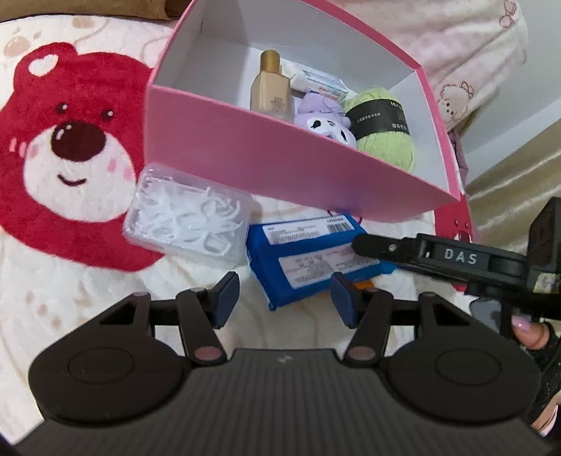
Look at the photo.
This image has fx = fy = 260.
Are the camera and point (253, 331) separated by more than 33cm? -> No
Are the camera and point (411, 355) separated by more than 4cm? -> Yes
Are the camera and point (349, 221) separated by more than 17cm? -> Yes
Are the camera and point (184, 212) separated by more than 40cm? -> No
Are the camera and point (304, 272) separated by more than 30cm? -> No
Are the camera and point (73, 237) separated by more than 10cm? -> Yes
